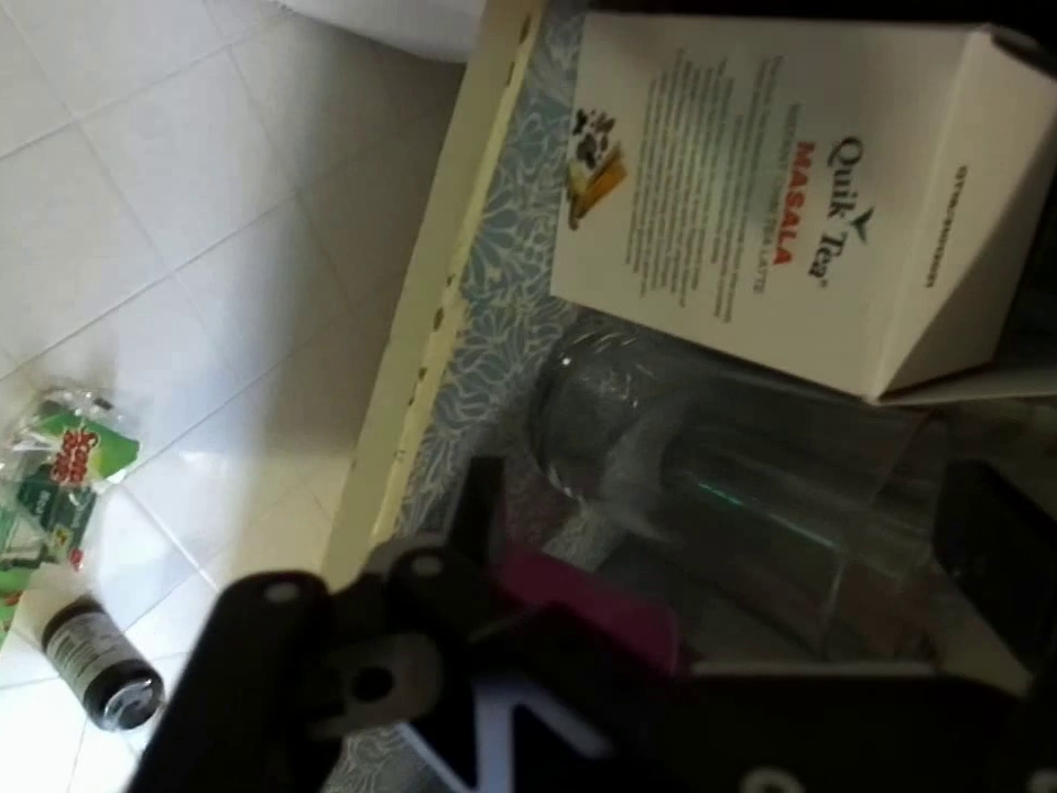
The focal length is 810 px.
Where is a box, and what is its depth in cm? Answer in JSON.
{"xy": [816, 158], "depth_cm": 21.8}
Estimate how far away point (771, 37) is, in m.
0.223
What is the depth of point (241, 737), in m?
0.083
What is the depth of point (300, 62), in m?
0.574
